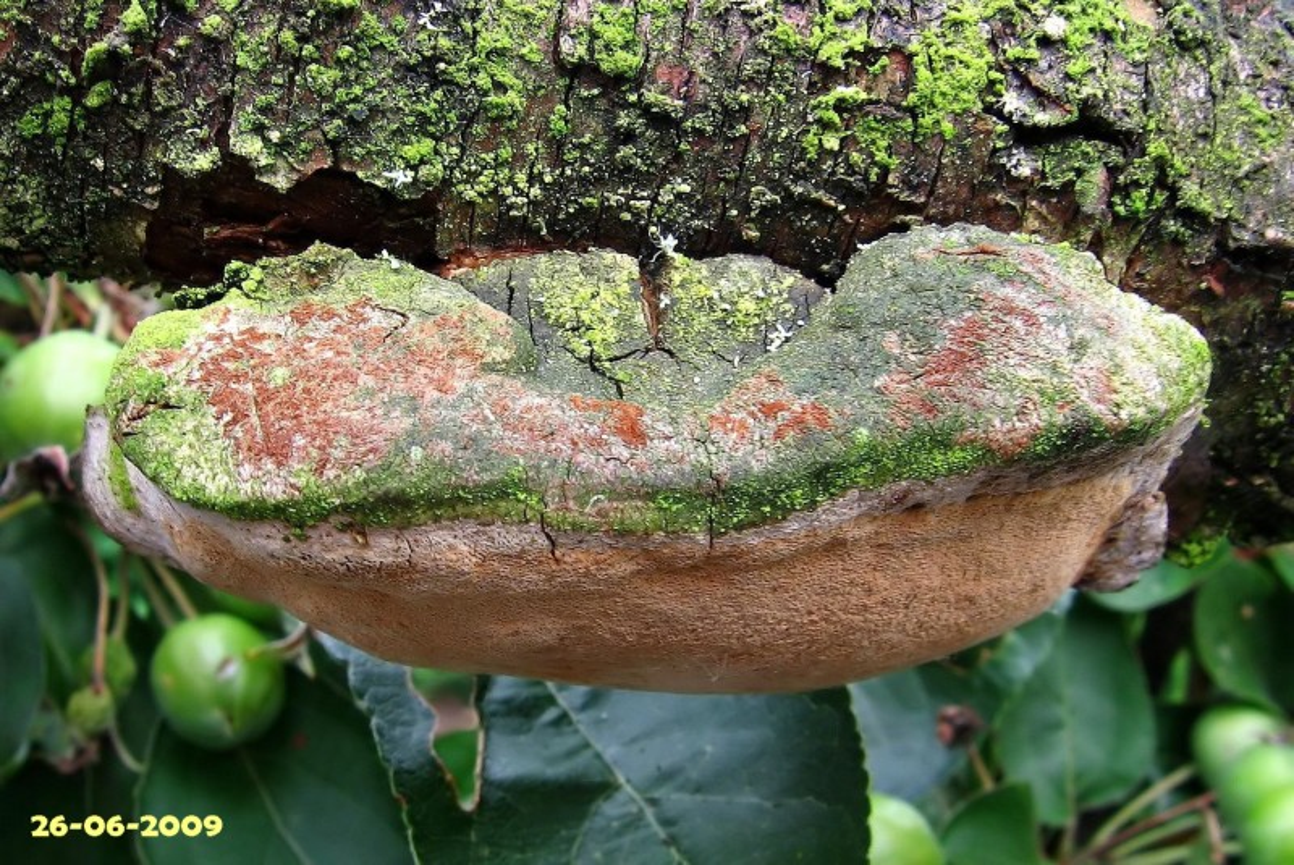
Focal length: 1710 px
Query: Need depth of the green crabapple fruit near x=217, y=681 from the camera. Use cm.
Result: Roughly 24 cm
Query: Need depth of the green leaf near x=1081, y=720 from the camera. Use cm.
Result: Roughly 30 cm
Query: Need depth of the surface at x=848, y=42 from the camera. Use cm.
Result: Roughly 17 cm
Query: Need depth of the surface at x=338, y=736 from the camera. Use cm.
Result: Roughly 25 cm
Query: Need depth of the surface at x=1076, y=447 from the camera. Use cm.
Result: Roughly 16 cm
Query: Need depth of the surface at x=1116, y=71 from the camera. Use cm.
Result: Roughly 17 cm
